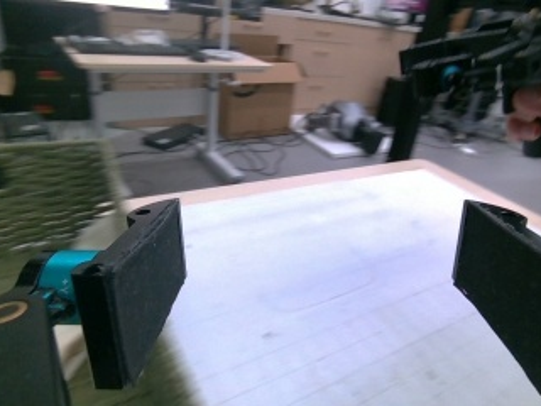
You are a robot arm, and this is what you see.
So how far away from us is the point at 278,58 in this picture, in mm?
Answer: 2711 mm.
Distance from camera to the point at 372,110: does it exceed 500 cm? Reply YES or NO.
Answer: NO.
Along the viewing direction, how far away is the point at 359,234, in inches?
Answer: 19.4 in.
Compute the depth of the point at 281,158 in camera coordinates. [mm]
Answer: 2409 mm.
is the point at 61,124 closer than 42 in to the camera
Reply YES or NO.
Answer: NO.
